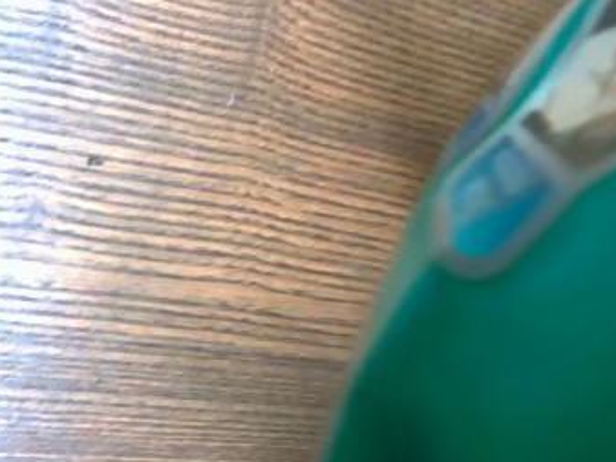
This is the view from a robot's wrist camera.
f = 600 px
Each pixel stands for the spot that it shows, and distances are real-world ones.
Give me the direct distance from the point at (196,450) to the point at (121,459).
Answer:
Approx. 1.7 centimeters
Would you say the point at (276,347) sits under 35 centimeters away from the camera? True or false?
Answer:
True
Quick one: depth of the point at (355,346)?
Answer:
Approx. 14.8 centimeters
what depth is the point at (379,192) at
Answer:
Approx. 13.9 centimeters
Estimate how far from the lens the point at (121,459) is.
Answer:
Approx. 14.9 centimeters
